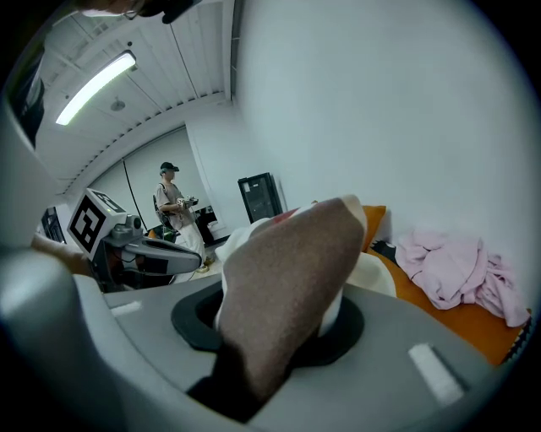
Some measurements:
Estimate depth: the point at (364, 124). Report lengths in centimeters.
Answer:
32.6 cm
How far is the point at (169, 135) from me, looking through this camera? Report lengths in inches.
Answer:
79.5 in
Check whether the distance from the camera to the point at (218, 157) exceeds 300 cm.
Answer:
no
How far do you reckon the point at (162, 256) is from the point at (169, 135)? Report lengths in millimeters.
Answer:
3234 mm
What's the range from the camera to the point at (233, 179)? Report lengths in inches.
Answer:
92.0 in
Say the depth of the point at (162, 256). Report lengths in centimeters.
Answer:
13.3 cm
